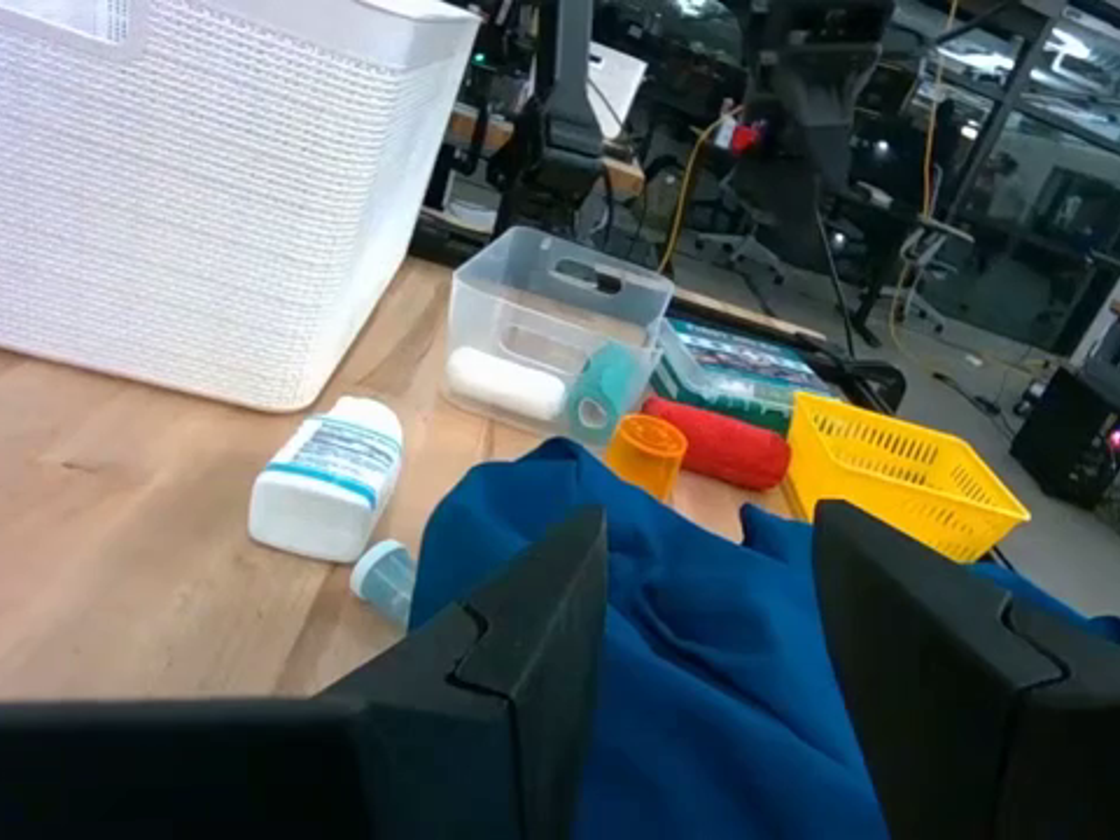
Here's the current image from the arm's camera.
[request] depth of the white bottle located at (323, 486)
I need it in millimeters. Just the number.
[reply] 313
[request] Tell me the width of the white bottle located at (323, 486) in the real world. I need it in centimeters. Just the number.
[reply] 4.8
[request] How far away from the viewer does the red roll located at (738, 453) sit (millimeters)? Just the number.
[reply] 513
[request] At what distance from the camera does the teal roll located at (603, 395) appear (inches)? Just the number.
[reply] 19.2
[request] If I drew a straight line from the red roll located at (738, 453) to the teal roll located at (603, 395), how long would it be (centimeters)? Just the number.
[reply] 10.0
